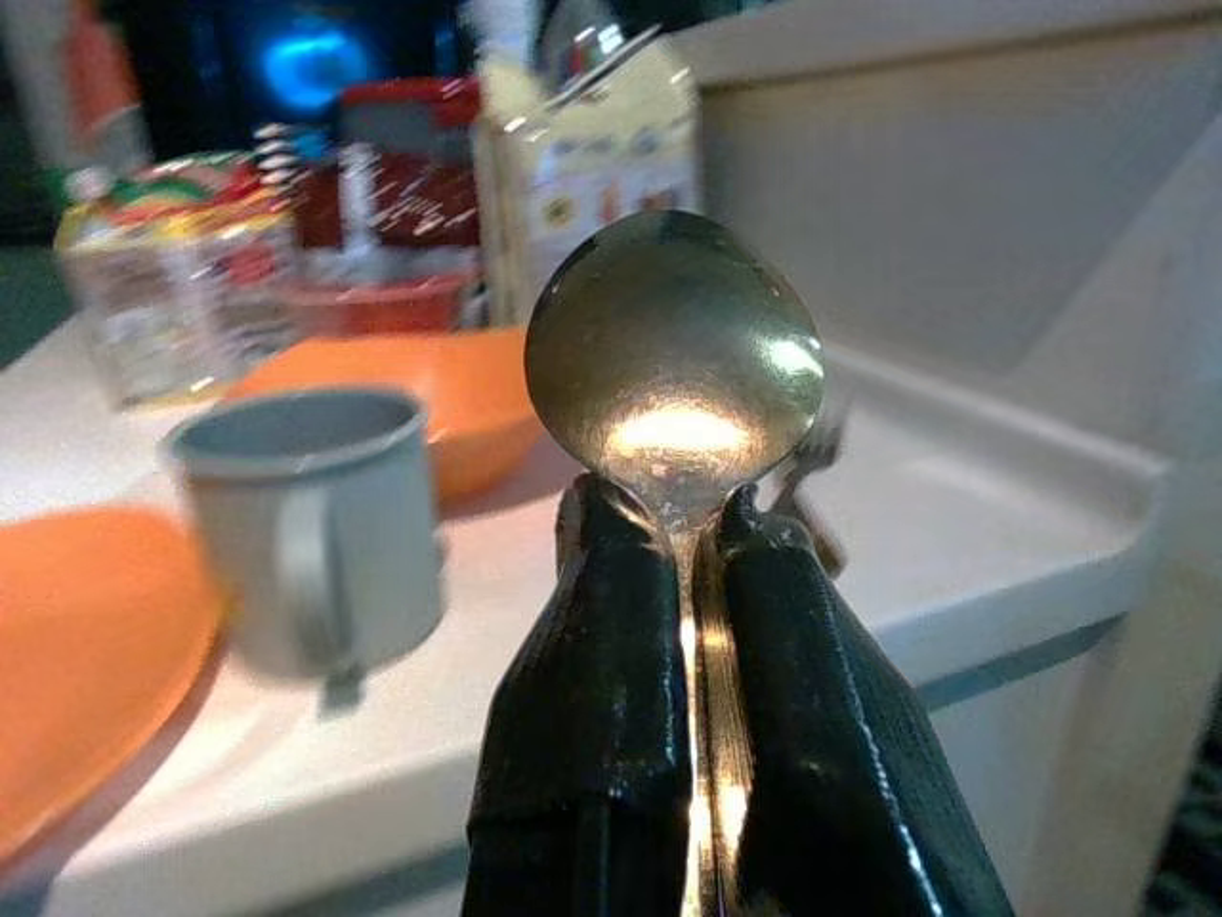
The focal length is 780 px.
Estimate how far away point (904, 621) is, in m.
0.30
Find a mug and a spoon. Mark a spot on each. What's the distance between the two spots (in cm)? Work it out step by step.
Mug: at (308, 482), depth ~ 23.5 cm
Spoon: at (676, 358), depth ~ 11.1 cm
Offset in the image plane ~ 10.4 cm
Depth offset = 23.5 - 11.1 = 12.4 cm
Distance = sqrt(offset in the image plane**2 + depth offset**2) = sqrt(10.4**2 + 12.4**2) = 16.2 cm
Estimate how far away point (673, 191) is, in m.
0.56
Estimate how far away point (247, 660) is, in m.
0.26
